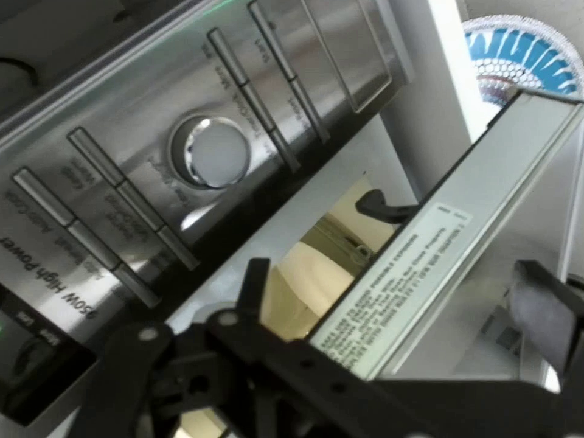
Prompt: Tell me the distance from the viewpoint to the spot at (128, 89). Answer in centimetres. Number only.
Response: 15.5

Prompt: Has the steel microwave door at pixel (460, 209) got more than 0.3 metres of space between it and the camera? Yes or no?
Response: No

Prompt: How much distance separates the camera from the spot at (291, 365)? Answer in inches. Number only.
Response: 3.5

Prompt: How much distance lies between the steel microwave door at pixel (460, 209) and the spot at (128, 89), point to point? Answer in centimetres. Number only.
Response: 12.9

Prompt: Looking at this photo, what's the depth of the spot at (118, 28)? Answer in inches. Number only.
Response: 18.2

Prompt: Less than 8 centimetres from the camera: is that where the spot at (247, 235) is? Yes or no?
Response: No

